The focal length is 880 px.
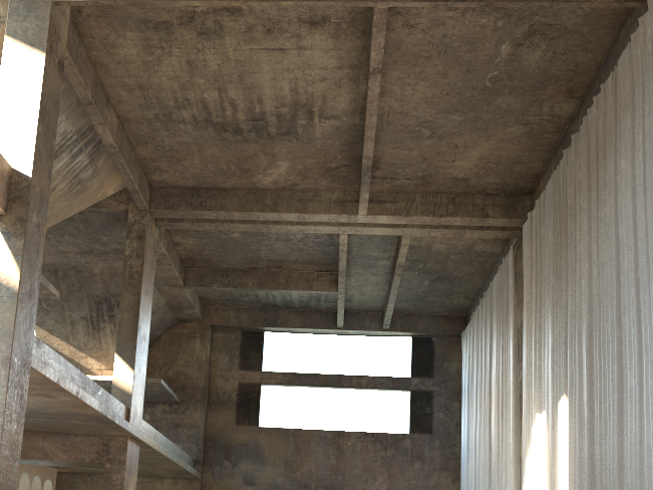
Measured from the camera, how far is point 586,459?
13027mm

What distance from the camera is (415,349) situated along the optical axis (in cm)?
2787

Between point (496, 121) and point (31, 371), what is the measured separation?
9287 millimetres

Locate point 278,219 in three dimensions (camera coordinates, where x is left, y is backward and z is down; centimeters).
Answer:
(106, -1957, -54)

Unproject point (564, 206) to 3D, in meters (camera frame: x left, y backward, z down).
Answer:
(-4.01, -15.61, -0.61)

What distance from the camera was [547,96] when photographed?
15652mm

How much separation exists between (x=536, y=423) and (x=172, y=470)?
38.2 feet

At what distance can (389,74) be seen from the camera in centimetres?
1512

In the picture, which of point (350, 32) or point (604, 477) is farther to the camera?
point (350, 32)

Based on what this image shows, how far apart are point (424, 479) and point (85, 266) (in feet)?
39.1

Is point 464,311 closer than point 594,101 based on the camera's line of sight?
No

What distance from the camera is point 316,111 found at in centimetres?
1630

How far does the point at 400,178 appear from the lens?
61.5 feet

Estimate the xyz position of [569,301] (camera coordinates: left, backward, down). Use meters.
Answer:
(-3.95, -14.79, 0.95)

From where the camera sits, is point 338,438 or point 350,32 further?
point 338,438

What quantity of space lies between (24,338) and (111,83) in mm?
5886

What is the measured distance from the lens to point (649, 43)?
39.6 feet

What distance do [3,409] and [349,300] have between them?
17053 millimetres

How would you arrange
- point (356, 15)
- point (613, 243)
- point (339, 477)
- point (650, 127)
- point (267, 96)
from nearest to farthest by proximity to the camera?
1. point (650, 127)
2. point (613, 243)
3. point (356, 15)
4. point (267, 96)
5. point (339, 477)

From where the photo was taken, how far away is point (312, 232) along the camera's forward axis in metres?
20.2

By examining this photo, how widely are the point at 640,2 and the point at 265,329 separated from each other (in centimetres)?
1783

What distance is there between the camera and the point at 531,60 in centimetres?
1466

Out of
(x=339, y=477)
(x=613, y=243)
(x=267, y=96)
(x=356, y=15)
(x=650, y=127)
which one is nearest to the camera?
(x=650, y=127)
